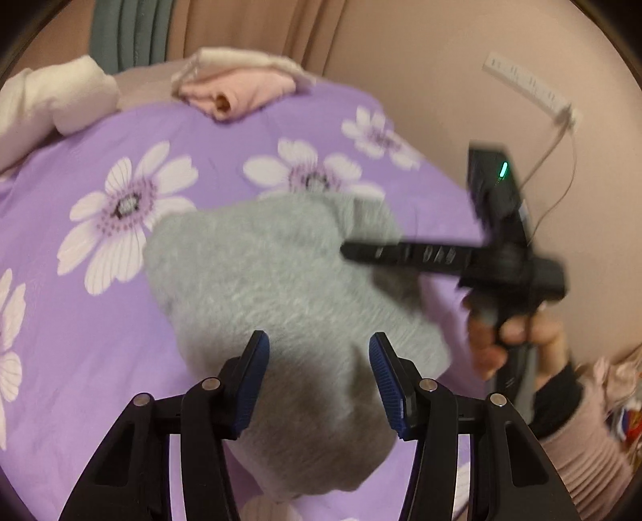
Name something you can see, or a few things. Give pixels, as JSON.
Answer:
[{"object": "purple flowered bedspread", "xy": [80, 320]}, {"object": "power strip", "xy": [529, 88]}, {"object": "small grey garment", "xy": [261, 280]}]

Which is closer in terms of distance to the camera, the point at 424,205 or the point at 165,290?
the point at 165,290

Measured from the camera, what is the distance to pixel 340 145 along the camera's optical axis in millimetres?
474

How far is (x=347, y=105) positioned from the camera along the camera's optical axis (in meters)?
0.54

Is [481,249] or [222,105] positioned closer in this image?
[481,249]

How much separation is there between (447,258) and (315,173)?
31.1 centimetres

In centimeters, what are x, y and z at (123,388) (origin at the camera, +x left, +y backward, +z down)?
(16.3, -14.0, 9.4)

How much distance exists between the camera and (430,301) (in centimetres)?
28.2

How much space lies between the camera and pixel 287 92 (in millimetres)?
447

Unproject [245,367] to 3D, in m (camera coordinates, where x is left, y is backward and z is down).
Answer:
(0.028, -0.086, 0.035)

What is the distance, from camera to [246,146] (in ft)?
1.21

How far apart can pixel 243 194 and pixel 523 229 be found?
31.6 centimetres

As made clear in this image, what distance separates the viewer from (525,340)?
12.5cm

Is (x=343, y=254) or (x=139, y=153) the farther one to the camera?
(x=139, y=153)

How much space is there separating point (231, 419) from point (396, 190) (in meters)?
0.44

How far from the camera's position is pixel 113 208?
24.7 centimetres

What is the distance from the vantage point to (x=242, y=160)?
35.0 centimetres

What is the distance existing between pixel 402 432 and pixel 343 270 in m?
0.11
